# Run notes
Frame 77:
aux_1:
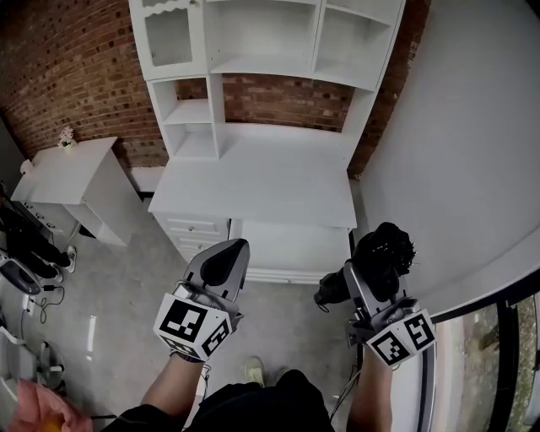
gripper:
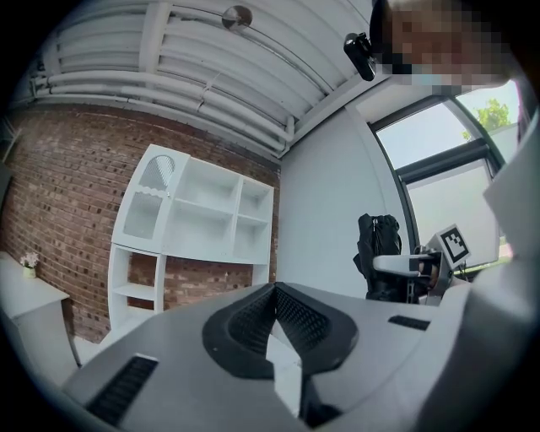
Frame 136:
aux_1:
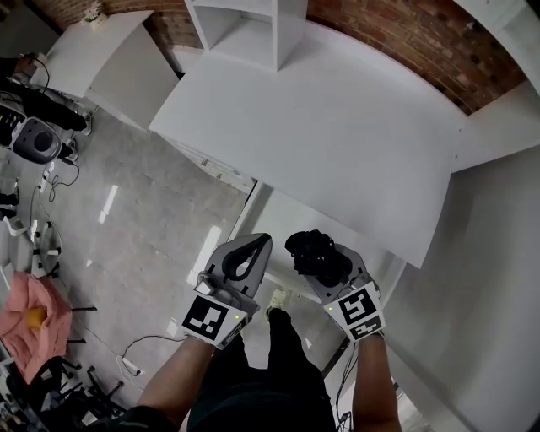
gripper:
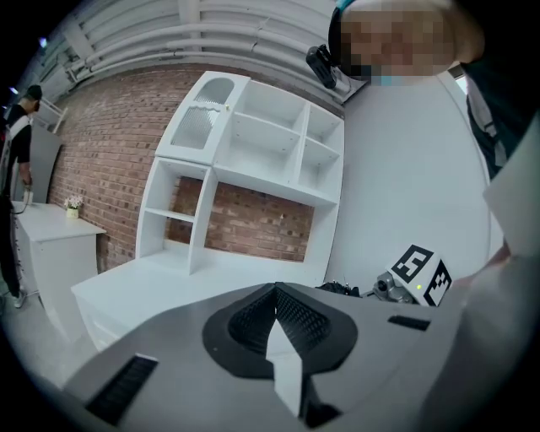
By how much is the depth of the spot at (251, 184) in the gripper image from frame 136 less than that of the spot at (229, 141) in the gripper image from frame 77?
25.3 in
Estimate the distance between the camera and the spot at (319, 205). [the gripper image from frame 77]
41.2 in
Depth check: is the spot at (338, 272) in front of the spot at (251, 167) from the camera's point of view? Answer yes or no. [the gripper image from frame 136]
no
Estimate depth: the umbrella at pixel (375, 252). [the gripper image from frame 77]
7.0 in
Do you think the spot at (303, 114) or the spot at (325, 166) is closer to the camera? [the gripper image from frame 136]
the spot at (303, 114)
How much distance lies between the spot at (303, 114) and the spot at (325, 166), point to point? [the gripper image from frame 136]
15.2 in
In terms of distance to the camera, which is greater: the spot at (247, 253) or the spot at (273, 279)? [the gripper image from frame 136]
the spot at (247, 253)
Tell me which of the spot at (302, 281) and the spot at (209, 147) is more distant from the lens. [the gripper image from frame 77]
the spot at (209, 147)
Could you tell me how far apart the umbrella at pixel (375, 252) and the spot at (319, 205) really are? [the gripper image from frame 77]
35.9 in
